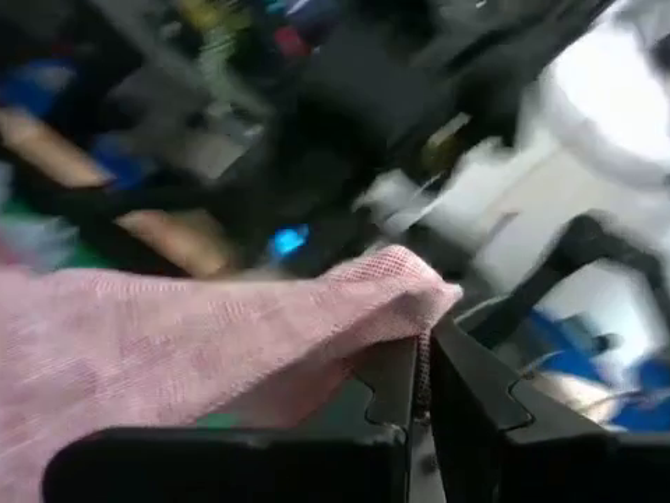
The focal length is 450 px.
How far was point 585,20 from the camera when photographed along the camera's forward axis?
40.6 centimetres

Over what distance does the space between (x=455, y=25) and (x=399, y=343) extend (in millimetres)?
213

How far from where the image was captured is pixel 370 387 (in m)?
0.067

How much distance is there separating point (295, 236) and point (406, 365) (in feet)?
0.479

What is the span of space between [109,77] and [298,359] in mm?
677

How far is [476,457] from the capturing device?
0.064 metres

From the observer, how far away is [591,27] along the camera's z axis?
0.412 m

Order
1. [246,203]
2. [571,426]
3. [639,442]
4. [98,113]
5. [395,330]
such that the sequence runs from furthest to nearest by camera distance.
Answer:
[98,113] > [246,203] > [395,330] > [571,426] > [639,442]

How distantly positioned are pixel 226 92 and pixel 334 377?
82.3 cm

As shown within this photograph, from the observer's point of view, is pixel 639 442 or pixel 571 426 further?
pixel 571 426

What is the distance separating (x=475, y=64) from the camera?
0.239 metres

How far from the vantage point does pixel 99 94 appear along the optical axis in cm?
65.2

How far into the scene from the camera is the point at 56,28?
1.319 feet

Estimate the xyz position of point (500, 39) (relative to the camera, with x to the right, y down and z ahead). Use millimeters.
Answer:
(91, -117, 243)

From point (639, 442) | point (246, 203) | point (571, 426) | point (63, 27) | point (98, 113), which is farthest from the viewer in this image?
point (98, 113)

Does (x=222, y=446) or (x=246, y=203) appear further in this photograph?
(x=246, y=203)

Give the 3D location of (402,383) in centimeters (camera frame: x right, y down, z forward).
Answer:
(1.0, 2.0, 6.9)

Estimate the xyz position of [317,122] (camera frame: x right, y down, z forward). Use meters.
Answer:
(-0.008, -0.060, 0.213)

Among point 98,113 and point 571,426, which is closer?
point 571,426

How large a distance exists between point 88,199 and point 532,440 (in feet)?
1.449

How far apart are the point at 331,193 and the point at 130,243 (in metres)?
0.322

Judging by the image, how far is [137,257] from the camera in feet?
1.521

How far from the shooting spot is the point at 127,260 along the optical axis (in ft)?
1.479
